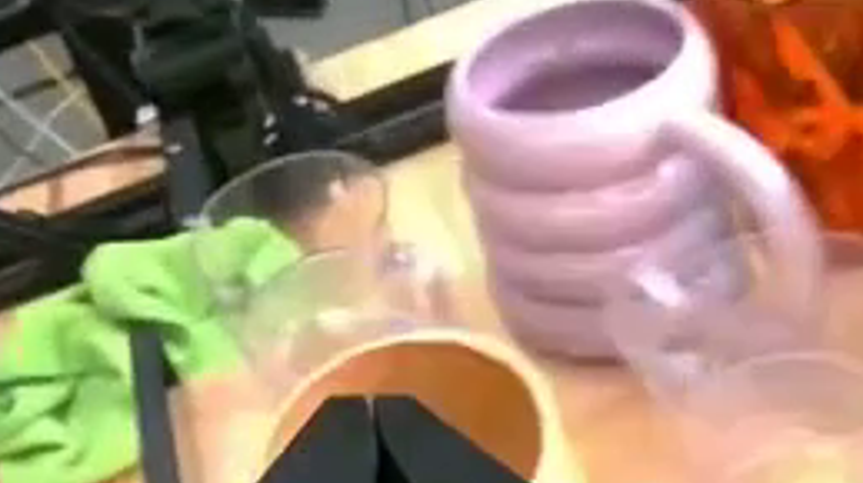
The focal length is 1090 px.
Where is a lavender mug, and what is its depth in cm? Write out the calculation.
Pixel: (608, 158)
Endpoints: (478, 216), (741, 133)
Span in pixels = √((741 − 478)² + (216 − 133)²) = 276 px
Real span ≈ 8.7 cm
Distance from the camera = focal length × real span ÷ span in pixels = 1090 × 8.7 ÷ 276 = 34.4 cm
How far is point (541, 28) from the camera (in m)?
0.368
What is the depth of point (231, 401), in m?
0.433
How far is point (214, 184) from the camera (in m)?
0.772
